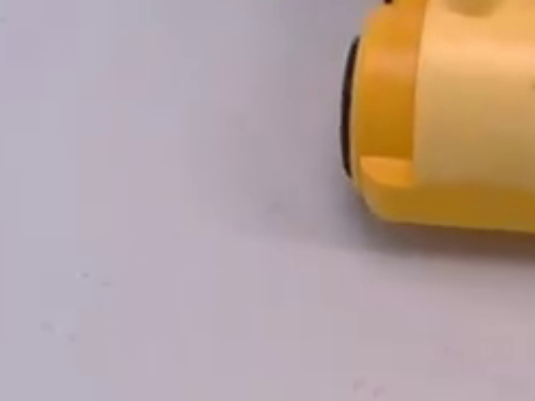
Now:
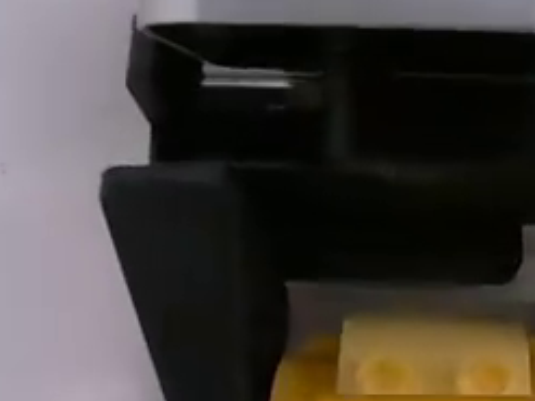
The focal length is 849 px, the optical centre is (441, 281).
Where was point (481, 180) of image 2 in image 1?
out of view
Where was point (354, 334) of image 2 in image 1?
moved
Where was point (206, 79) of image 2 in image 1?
out of view
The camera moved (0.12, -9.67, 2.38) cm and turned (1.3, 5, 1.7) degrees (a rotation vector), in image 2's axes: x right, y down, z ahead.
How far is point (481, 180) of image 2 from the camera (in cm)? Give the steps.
In image 1: out of view, so can't triangulate
Depth ≈ 12.9 cm
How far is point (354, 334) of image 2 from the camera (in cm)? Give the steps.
In image 1: it moved, so can't triangulate
Depth ≈ 12.1 cm
